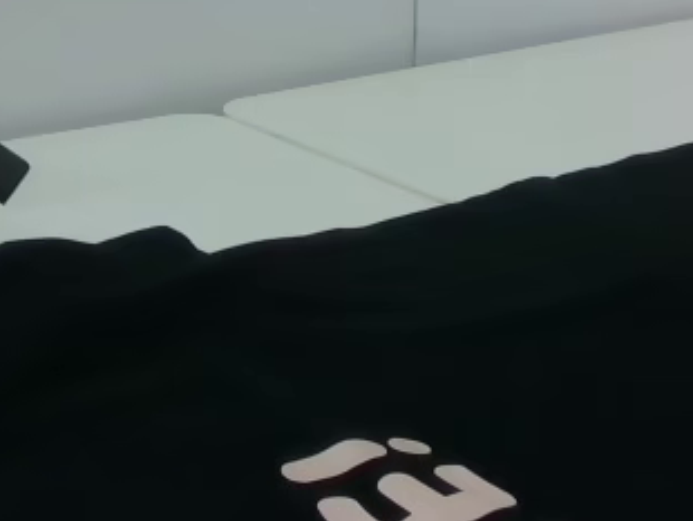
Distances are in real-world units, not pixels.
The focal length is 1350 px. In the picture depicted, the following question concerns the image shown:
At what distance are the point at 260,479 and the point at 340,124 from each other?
0.450m

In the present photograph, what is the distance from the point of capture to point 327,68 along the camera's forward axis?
3.171 ft

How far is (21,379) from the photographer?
484 mm

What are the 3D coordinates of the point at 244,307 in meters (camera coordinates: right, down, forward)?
(-0.041, 0.019, 0.553)

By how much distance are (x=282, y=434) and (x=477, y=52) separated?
0.638 meters

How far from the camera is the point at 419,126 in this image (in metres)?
0.849

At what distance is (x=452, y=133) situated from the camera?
831 millimetres

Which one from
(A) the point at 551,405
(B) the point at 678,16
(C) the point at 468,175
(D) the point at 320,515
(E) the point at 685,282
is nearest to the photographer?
(D) the point at 320,515

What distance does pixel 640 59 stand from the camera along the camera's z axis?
1.021m

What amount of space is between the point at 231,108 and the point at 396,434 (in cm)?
47.6

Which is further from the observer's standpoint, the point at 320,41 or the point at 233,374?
the point at 320,41

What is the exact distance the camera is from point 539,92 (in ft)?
3.054

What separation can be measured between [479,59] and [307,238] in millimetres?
436

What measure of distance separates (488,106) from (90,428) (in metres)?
0.499

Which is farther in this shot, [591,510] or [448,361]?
[448,361]

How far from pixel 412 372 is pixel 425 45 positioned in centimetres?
54.7

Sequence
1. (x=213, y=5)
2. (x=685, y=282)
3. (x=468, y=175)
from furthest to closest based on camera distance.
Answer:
1. (x=213, y=5)
2. (x=468, y=175)
3. (x=685, y=282)

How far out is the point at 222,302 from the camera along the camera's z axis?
55.5 cm

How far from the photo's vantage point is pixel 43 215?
0.688 m

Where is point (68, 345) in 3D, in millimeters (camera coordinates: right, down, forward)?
(-105, 32, 507)

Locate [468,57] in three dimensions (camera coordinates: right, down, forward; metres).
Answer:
(0.093, -0.155, 1.035)

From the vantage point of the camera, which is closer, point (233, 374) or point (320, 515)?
point (320, 515)

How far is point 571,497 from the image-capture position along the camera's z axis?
16.65 inches
